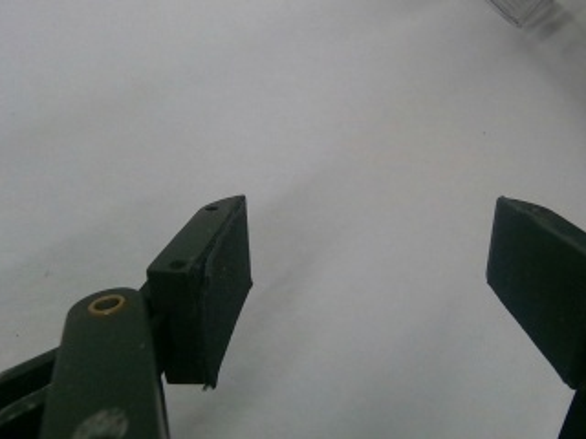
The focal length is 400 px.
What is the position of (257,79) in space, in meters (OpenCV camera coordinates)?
(-0.017, -0.070, 0.202)

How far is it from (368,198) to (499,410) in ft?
0.357

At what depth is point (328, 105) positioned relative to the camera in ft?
0.682

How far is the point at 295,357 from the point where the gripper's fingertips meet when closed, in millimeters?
66

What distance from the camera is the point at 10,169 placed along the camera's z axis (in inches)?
5.96

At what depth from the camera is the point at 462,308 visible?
177 mm

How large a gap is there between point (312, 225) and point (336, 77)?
9.3 centimetres

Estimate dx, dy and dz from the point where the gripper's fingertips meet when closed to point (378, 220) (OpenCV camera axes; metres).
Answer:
(0.020, -0.002, 0.075)

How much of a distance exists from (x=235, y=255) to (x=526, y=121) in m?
0.242

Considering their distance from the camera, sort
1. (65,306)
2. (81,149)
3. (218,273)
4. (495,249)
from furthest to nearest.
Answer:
(81,149), (65,306), (495,249), (218,273)

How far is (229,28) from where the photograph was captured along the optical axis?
211mm

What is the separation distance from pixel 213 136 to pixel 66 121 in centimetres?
5.6

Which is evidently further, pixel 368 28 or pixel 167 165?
pixel 368 28

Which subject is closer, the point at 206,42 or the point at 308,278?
the point at 308,278

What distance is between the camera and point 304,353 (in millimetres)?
150

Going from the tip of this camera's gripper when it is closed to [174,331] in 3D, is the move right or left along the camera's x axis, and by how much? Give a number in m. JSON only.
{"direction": "left", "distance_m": 0.042}

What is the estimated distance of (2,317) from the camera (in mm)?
132

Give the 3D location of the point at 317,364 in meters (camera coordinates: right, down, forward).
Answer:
(0.010, 0.055, 0.150)

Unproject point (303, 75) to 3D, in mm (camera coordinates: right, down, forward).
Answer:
(6, -76, 211)

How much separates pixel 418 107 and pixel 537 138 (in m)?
0.091

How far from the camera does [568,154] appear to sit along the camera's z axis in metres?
0.250

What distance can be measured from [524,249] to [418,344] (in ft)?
0.295

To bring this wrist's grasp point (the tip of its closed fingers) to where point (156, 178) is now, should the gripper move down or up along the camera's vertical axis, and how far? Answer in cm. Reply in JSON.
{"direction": "up", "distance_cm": 1.9}

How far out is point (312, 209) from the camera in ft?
0.584

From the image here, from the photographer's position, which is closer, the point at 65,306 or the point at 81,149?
the point at 65,306

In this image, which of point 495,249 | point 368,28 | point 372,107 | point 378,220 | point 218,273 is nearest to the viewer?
point 218,273

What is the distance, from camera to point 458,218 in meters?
0.199
